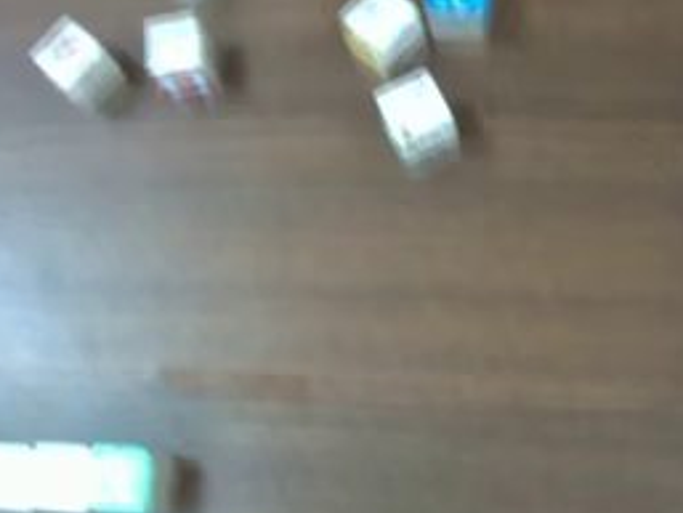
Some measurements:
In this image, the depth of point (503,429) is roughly 41.3 cm.
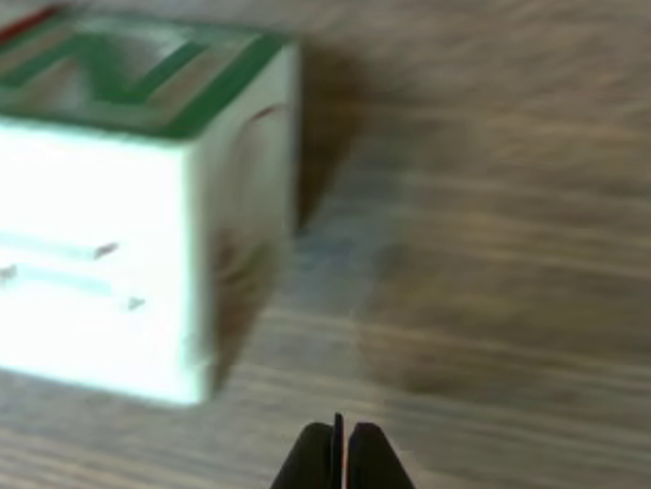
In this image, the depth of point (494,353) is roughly 9.6 cm.
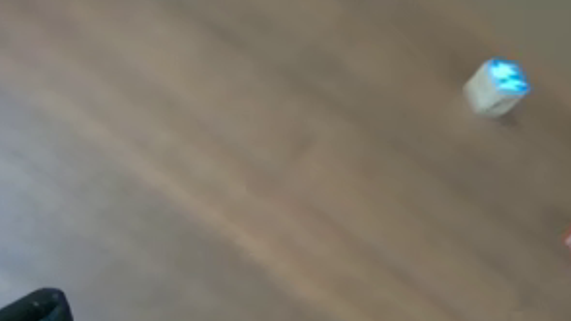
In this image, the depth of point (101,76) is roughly 36.7 cm.
